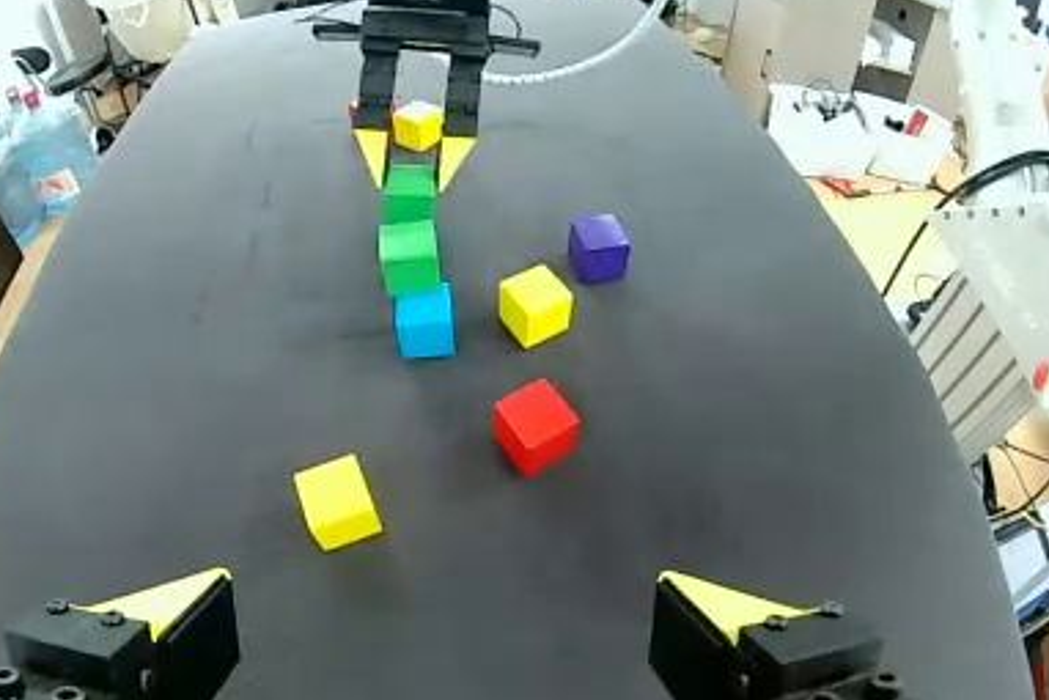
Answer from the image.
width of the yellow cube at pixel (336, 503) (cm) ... 3.4
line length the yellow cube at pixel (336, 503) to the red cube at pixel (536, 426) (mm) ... 99
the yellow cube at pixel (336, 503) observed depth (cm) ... 25.0
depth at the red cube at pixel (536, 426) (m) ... 0.268
